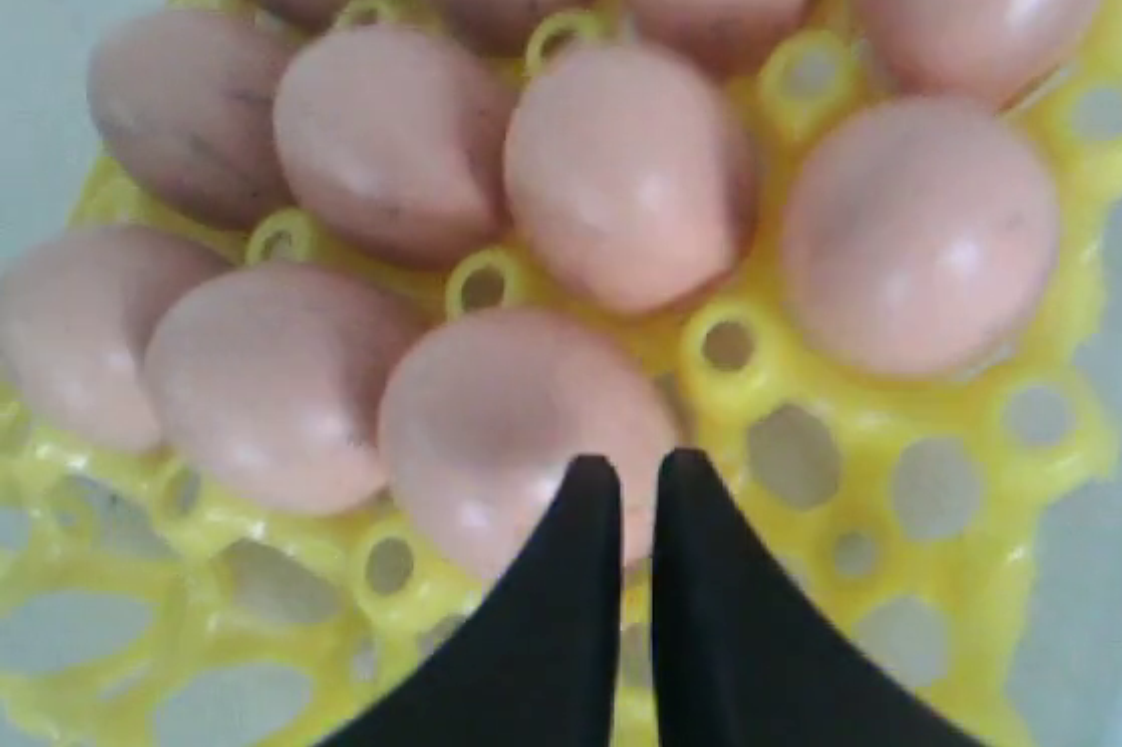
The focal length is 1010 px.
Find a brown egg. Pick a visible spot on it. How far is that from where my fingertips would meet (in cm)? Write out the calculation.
Where the fingertips would meet: at (639, 544), depth ~ 12.0 cm
Brown egg: at (631, 179), depth ~ 15.5 cm
Forward = object depth - fingertip depth = 15.5 - 12.0 = 3.5 cm
Right of the fingertips ~ -0.1 cm
Down from the fingertips ~ -4.7 cm
Straight-line distance = sqrt(forward**2 + right**2 + down**2) = sqrt(3.5**2 + (-0.1)**2 + (-4.7)**2) = 5.9 cm
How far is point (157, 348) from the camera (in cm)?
17.2
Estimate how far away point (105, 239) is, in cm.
19.2
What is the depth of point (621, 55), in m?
0.158
